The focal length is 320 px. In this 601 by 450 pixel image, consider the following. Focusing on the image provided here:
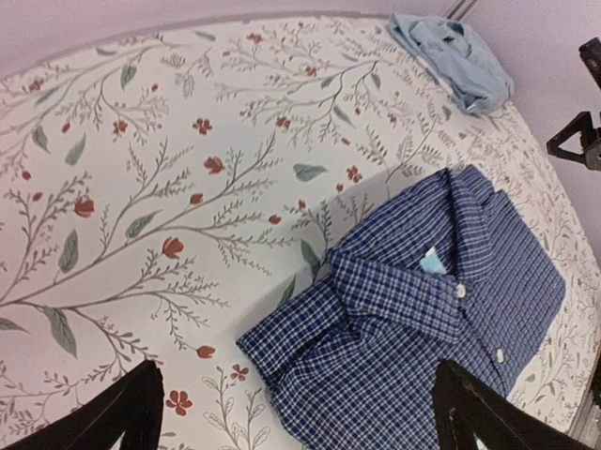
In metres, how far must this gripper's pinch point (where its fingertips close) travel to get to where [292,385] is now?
0.103

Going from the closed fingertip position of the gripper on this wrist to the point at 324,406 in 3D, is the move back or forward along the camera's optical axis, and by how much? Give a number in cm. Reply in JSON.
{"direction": "forward", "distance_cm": 8.6}

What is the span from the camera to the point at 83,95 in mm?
224

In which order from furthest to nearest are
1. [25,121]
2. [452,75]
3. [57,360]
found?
[452,75] > [25,121] > [57,360]

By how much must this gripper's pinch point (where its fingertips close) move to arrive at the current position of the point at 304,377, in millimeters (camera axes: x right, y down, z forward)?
(4, 47, 92)

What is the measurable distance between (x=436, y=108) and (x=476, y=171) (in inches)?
4.45

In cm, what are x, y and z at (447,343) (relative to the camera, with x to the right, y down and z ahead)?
(11.5, 9.5, 21.5)

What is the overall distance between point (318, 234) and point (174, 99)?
172 millimetres

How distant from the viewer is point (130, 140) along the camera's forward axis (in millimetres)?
227

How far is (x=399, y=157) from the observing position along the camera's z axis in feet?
1.060

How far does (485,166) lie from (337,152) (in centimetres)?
24.2

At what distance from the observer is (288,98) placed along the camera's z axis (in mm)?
299

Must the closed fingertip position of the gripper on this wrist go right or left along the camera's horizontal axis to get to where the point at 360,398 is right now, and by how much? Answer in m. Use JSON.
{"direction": "right", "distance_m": 0.040}

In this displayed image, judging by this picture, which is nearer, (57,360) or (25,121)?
(57,360)

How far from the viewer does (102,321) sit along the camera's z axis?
0.175m

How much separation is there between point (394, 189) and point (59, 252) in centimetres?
29.3

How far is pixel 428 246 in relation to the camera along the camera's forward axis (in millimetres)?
243

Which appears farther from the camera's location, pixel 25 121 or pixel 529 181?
pixel 529 181

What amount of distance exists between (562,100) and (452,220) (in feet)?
1.694

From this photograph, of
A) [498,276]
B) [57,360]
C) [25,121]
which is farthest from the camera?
[498,276]

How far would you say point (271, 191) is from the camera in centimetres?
25.4

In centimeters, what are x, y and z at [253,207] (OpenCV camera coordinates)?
(-3.4, -1.0, 24.4)

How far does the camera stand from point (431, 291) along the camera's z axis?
21.8 cm

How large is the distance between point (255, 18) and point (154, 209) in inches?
10.78

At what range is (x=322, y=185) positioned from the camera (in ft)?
0.899

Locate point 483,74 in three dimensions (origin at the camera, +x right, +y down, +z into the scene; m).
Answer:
(0.311, -0.246, 0.438)

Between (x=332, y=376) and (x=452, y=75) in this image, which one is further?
(x=452, y=75)
